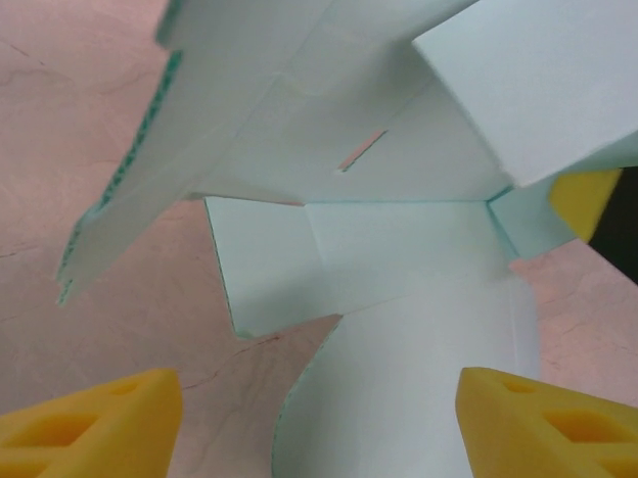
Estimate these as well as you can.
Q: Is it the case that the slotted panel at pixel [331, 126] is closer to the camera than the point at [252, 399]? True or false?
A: true
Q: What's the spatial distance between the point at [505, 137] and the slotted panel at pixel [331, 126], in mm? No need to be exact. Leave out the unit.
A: 42
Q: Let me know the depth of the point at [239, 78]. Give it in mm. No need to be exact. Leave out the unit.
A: 68
